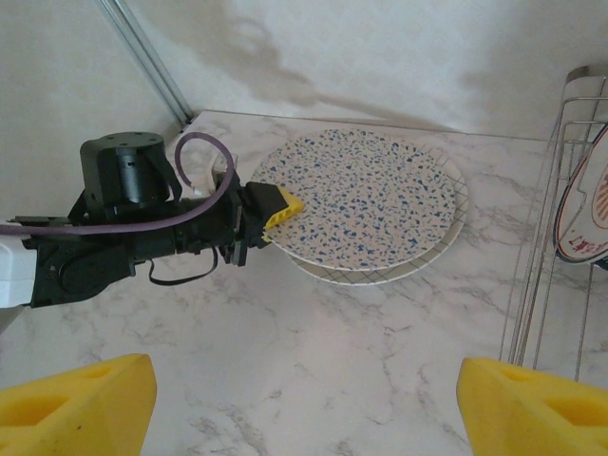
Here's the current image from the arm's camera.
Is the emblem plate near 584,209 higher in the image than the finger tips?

Yes.

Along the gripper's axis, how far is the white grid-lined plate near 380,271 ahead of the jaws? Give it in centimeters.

30.2 cm.

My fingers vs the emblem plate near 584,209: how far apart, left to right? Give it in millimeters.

Right: 273 mm.

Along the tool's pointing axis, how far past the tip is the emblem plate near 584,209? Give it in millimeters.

274 mm.

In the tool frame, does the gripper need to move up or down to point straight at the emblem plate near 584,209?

Down.

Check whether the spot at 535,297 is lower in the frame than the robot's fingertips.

No.

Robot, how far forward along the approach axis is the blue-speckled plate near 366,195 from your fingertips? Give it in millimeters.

380 mm.

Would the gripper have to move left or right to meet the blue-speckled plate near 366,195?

Right.

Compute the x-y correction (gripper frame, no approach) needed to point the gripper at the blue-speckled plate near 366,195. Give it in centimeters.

Right: 7.4 cm / down: 8.4 cm.

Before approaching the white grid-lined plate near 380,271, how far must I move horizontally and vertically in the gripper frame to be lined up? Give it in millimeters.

Right: 84 mm / down: 149 mm.

